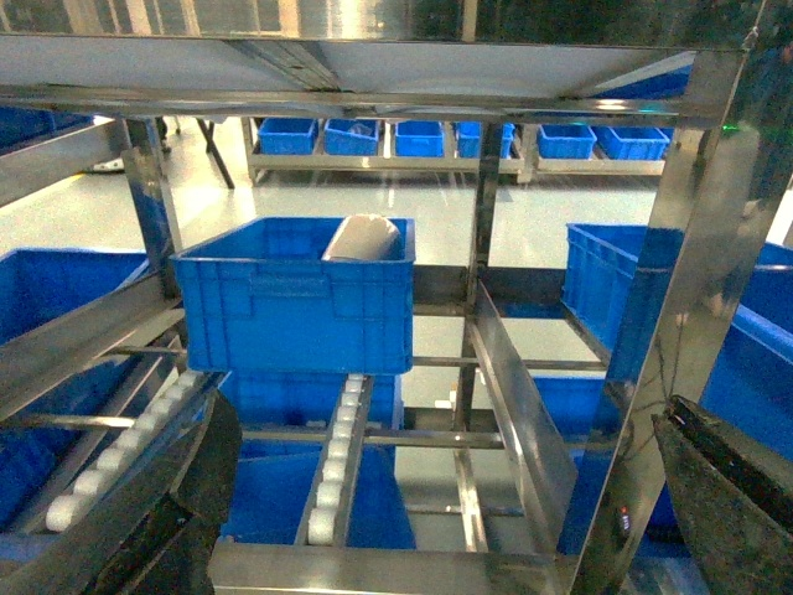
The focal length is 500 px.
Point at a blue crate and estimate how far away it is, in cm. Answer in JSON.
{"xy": [268, 306], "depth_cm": 65.3}
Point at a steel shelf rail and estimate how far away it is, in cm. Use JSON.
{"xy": [727, 136], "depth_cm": 20.6}
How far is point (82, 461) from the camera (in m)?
0.847
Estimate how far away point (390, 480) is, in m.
0.887
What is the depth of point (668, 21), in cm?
18.8
